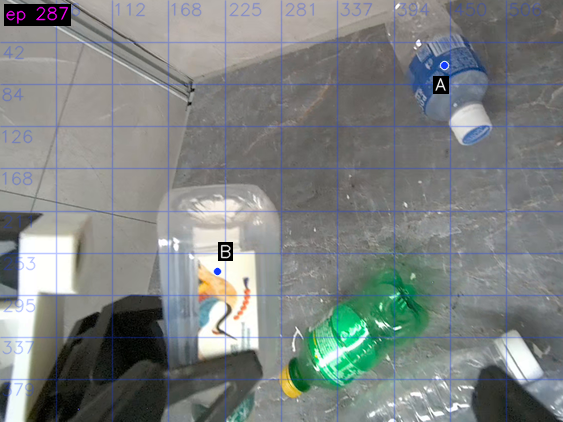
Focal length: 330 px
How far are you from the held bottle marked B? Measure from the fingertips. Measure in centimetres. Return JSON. {"estimate_cm": 8.4}
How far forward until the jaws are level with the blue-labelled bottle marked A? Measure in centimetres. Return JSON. {"estimate_cm": 25.0}
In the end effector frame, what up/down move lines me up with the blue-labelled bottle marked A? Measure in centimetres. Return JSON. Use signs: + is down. {"down_cm": -4.5}
